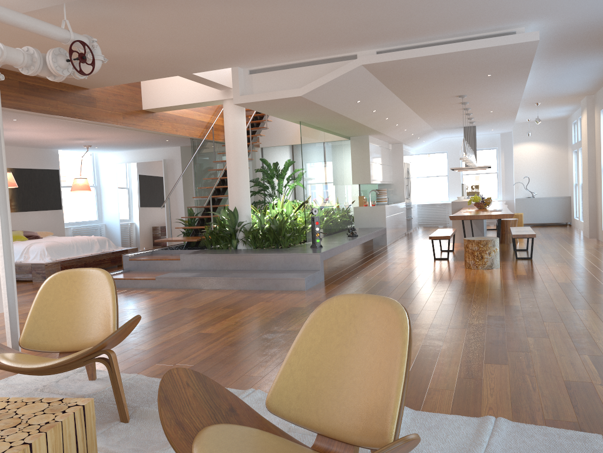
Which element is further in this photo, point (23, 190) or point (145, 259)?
point (23, 190)

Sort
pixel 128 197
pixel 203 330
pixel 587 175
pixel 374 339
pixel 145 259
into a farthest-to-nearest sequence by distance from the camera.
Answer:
pixel 128 197 → pixel 587 175 → pixel 145 259 → pixel 203 330 → pixel 374 339

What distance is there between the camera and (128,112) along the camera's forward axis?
783 cm

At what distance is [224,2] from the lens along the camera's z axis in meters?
4.22

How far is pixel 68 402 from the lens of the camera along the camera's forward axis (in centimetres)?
163

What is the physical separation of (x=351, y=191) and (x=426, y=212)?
207 inches

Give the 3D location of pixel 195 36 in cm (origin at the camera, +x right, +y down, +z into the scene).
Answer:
(-103, -184, 506)

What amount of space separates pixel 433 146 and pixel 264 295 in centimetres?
1064

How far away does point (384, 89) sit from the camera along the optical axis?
7.20 meters

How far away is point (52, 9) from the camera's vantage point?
418cm

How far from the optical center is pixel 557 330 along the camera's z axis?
3956 mm

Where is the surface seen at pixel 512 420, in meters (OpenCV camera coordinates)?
(1.01, 0.92, 2.49)

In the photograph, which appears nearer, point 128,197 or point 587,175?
point 587,175

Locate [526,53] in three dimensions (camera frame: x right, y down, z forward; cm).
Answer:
(244, -188, 567)

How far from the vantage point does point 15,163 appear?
400 inches

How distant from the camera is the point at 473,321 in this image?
4358 mm

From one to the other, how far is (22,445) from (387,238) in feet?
32.2

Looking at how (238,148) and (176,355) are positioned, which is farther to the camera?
(238,148)

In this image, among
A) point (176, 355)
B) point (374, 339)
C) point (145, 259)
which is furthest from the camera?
point (145, 259)

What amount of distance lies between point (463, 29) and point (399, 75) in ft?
4.12

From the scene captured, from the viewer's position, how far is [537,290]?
5460 mm

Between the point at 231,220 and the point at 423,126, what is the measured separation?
18.9 feet

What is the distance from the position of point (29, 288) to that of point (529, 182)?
1202 cm
